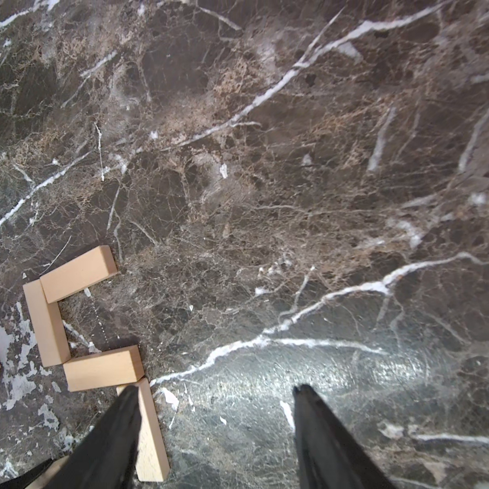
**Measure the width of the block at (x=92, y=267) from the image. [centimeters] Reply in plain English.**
Width-wise, the block at (x=92, y=267) comes in at 3.0 cm.

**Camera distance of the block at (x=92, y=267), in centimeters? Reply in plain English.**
Measured from the camera, the block at (x=92, y=267) is 27.3 cm away.

